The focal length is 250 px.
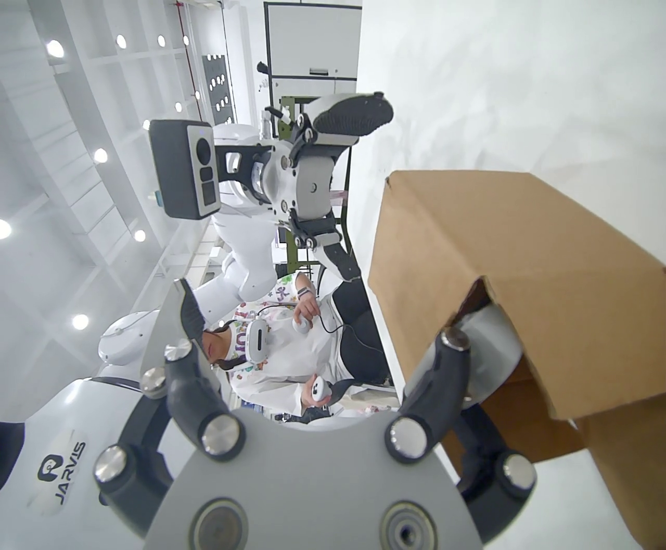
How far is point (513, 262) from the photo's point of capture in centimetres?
7.6

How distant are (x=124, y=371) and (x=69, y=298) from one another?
4.960 m

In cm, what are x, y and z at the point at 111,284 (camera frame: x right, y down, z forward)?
(-386.7, 41.0, 433.1)

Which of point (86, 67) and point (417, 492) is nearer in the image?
point (417, 492)

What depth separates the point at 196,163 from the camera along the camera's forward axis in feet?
0.552

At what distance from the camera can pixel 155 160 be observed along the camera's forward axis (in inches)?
6.51

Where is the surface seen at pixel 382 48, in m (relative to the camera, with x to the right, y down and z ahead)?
(0.074, -0.278, 0.311)

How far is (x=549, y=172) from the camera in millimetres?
115

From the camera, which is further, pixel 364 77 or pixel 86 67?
pixel 86 67

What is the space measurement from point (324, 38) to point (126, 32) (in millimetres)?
5293

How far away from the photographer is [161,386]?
76 millimetres

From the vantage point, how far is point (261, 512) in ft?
0.148

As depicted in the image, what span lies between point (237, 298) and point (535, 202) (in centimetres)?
54.6

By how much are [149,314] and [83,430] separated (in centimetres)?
23.9

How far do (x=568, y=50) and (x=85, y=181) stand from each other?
5975 mm

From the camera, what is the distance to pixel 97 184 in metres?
4.223

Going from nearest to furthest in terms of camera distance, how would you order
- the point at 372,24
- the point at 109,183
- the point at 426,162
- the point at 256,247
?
the point at 426,162 < the point at 372,24 < the point at 256,247 < the point at 109,183

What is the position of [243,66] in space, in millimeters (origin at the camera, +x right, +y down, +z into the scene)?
(-1796, -4258, 5245)

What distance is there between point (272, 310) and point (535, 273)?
3.130ft

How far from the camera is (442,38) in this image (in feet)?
0.615

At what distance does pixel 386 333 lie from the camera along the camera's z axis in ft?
1.337

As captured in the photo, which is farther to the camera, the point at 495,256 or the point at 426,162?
the point at 426,162

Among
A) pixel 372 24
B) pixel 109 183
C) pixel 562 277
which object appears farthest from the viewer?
pixel 109 183
